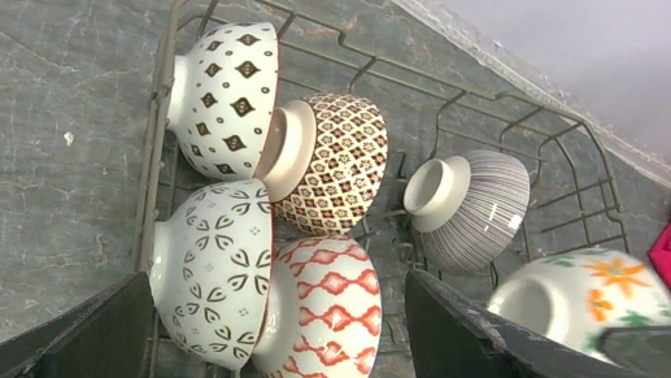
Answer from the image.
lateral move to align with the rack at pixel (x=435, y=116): 17.0 centimetres right
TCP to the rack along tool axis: 35.0 centimetres
